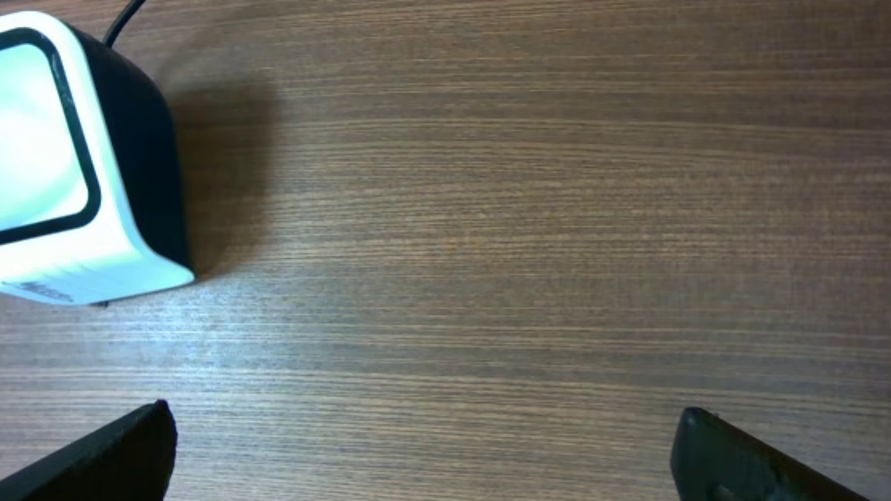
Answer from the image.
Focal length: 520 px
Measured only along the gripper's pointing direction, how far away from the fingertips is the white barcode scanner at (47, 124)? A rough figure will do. Roughly 15 centimeters.
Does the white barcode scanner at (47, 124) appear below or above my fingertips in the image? The white barcode scanner at (47, 124) appears above the fingertips in the image.
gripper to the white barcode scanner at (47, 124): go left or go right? Left, no doubt.
